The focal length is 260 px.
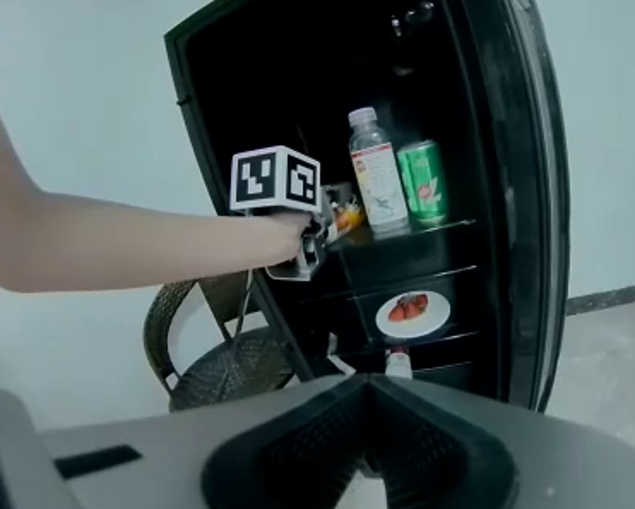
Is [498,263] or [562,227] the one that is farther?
[562,227]

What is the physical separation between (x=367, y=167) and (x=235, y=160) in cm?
17.5

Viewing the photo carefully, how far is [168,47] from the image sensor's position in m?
0.286

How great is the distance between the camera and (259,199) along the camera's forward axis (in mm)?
280

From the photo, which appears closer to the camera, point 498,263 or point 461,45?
point 461,45

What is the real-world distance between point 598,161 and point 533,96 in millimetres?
757

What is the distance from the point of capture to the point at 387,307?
52.3 centimetres

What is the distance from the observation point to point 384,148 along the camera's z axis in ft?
1.108

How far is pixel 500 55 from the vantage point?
0.162m

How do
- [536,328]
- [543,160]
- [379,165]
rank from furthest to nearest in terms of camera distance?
[379,165] → [536,328] → [543,160]

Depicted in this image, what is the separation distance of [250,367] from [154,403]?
361 millimetres

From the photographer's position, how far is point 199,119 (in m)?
0.330

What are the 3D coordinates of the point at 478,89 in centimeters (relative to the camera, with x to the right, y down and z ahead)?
(15.4, -16.8, 20.2)

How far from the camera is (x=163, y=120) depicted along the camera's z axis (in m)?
0.911

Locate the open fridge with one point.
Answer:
(290, 7)

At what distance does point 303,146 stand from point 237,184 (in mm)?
334

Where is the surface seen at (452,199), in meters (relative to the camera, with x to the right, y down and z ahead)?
(0.192, -0.080, 0.336)

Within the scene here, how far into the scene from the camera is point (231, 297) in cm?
88.7
